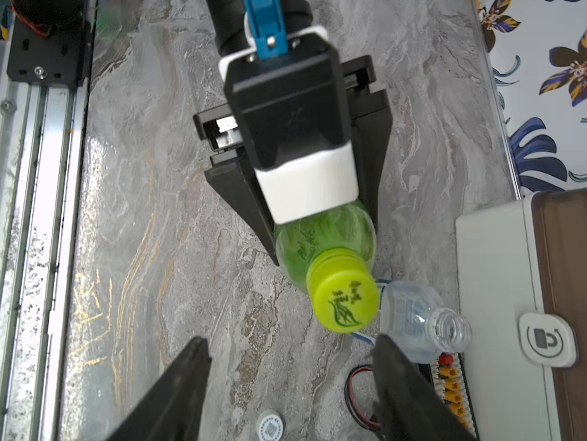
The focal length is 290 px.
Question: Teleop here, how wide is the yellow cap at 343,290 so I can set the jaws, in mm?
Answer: approximately 29 mm

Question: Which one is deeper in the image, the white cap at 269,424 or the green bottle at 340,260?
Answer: the white cap

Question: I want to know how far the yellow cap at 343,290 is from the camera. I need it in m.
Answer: approximately 0.126 m

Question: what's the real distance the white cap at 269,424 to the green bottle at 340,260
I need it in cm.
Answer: approximately 30.7 cm

